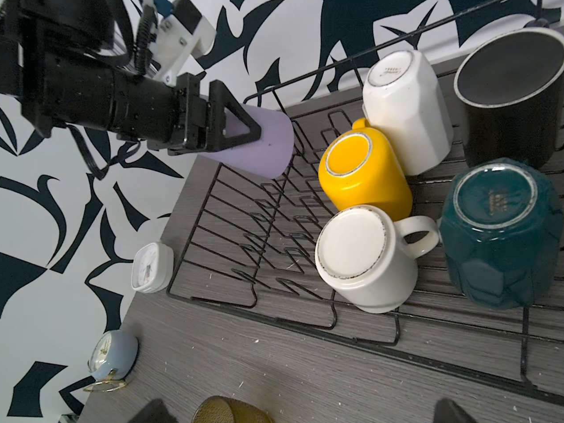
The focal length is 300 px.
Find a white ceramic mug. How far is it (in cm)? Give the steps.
Pixel: (405, 108)
Opposite edges: (381, 59), (437, 164)
Size in pixels = √((437 - 381)² + (164 - 59)²) = 119 px
True size ≈ 12.5 cm
Depth = focal length · true size / size in pixels = 300 · 12.5 / 119 = 31.5 cm
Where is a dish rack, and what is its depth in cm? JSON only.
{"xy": [246, 272], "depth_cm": 50.5}
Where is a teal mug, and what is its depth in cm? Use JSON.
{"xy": [503, 215], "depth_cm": 18.9}
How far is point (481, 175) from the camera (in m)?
0.205
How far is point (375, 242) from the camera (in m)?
0.264
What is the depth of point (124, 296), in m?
0.738
